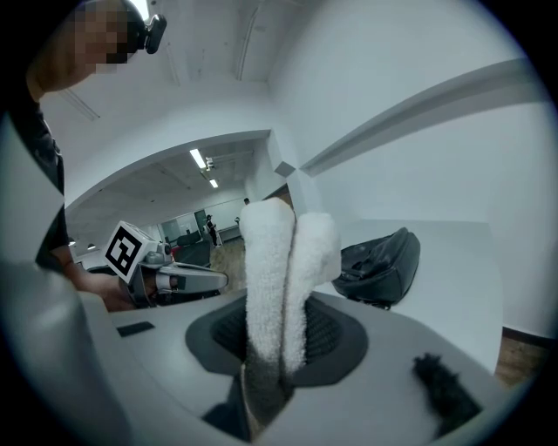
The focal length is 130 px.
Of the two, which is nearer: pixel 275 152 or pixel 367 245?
pixel 367 245

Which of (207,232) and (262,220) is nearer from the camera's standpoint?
(262,220)

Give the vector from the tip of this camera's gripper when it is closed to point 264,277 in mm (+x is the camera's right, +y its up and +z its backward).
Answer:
(-2, 22, 35)

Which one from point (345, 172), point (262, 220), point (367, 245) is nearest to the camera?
point (262, 220)

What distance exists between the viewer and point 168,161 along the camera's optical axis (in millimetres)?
3146

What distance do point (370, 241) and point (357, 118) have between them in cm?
86.6

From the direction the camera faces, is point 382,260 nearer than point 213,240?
Yes

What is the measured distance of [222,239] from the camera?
5272mm

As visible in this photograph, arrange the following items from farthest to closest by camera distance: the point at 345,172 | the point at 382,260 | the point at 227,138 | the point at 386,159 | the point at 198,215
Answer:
the point at 198,215
the point at 227,138
the point at 345,172
the point at 386,159
the point at 382,260

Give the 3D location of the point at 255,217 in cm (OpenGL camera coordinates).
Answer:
(-1.7, 0.4, -8.7)

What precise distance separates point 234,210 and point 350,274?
558.0cm

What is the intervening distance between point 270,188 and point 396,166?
2.568 metres

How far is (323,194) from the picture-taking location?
157.2 cm

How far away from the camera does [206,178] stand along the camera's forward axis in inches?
168.84

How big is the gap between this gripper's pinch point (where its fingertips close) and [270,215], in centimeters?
6.2

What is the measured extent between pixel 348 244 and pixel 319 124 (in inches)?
44.05

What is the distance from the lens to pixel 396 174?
0.732 m

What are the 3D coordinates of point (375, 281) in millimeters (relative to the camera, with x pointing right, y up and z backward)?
(230, -143, -264)

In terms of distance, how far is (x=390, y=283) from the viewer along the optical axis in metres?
0.243

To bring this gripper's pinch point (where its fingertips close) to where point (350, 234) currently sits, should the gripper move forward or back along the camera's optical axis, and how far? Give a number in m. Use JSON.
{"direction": "forward", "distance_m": 0.744}

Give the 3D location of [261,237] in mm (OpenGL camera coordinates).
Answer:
(-12, -9, -79)

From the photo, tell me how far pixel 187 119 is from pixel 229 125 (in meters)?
0.562

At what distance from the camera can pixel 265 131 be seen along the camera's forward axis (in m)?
1.622

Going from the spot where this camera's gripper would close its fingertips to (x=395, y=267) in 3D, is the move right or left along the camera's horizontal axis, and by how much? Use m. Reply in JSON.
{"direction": "right", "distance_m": 0.275}

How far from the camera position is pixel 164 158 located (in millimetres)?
1289

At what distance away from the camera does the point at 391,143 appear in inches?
26.94

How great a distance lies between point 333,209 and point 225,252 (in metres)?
4.021
